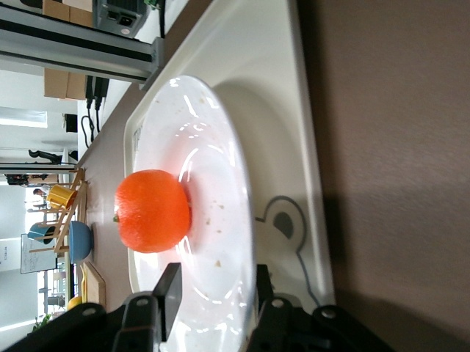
> How wide is the orange at pixel <150, 201>, so I know how far to open the claw? (in mm)
61
> Can you tell how far the white plate is from the camera? (in mm)
247
> Looking at this photo, what's the depth of the orange at pixel <150, 201>? (in mm)
233
